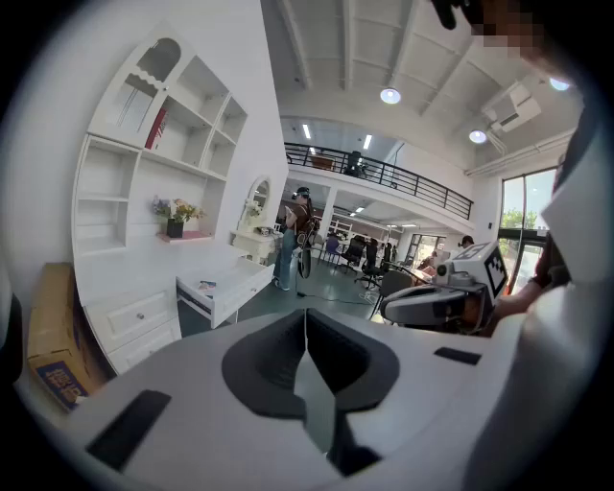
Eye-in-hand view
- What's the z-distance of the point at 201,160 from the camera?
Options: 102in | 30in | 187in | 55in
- 30in
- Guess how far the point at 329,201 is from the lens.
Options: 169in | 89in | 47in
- 169in
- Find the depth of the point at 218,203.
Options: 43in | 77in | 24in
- 43in
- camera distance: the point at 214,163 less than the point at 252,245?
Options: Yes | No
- Yes
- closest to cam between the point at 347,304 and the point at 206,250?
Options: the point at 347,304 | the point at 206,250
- the point at 206,250
